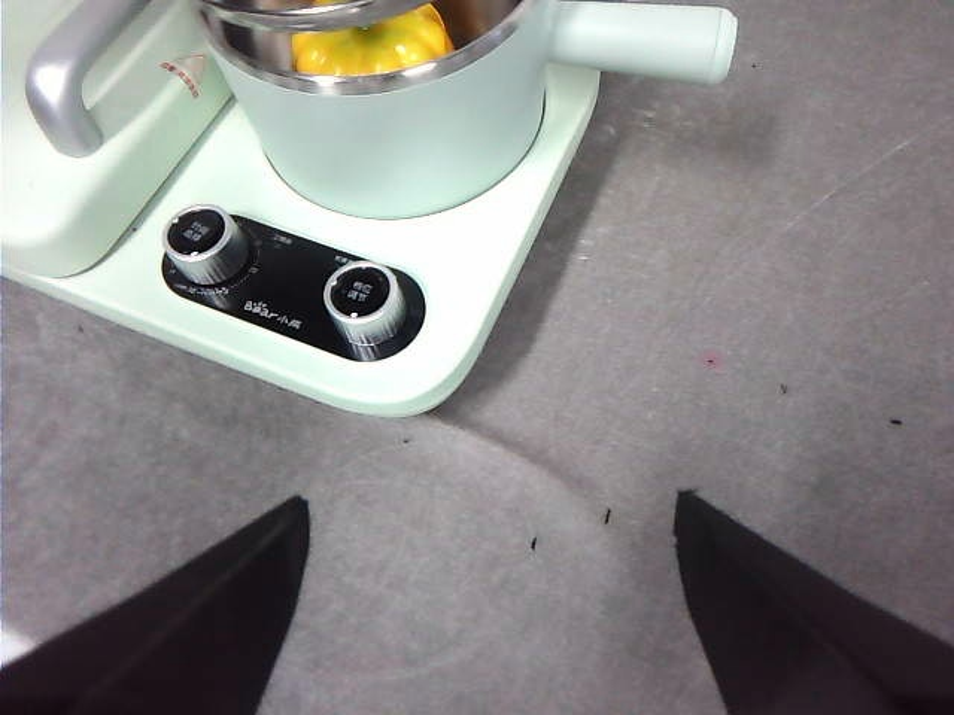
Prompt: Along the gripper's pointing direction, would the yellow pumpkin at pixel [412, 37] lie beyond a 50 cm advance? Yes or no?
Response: No.

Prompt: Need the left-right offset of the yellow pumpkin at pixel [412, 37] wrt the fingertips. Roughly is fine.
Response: 4 cm left.

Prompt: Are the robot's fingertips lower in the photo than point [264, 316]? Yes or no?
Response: Yes.

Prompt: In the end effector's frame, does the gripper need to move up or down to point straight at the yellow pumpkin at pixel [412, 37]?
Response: Up.

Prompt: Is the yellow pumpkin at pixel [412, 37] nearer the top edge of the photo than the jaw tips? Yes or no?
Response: Yes.

